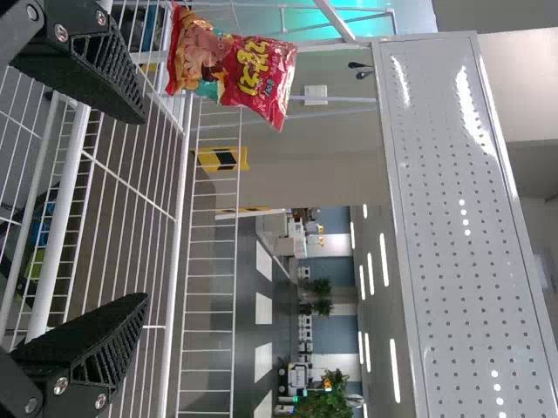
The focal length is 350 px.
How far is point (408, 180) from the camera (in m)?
0.543
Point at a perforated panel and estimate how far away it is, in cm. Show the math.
Pixel: (471, 217)
Endpoints: (396, 240), (523, 222)
Span in the image = √((523 - 396)² + (240 - 222)²) = 128 px
Actual span ≈ 19.1 cm
Distance = focal length · actual span / span in the image = 350 · 19.1 / 128 = 52.2 cm
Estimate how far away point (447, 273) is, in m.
0.493
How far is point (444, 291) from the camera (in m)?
0.485
